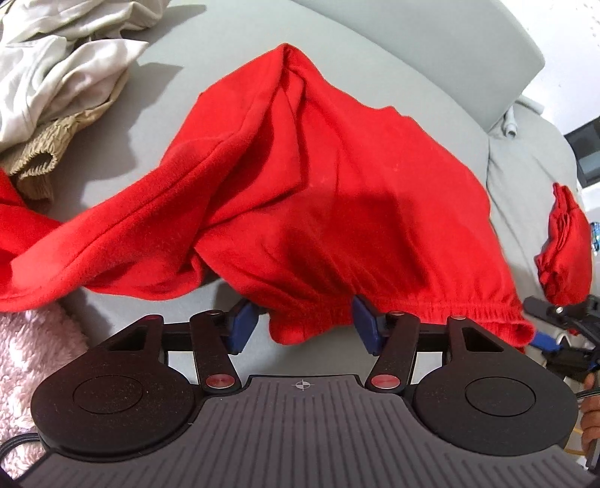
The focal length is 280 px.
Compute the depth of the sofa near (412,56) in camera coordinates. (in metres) 0.426
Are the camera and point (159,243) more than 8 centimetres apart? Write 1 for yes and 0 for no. 1
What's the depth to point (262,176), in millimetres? 183
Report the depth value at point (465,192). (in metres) 0.275
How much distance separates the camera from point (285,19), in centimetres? 31.6
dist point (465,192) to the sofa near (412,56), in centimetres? 33.5
